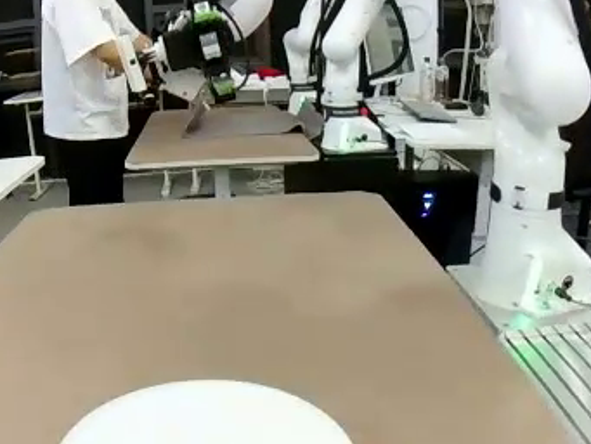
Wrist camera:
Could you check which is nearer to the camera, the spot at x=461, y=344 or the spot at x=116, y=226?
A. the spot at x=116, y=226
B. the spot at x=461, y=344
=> B.
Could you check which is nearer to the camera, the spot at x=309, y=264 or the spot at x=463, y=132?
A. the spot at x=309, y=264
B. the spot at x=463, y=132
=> A.
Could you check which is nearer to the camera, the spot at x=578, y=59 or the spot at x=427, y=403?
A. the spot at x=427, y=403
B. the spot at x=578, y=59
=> A.
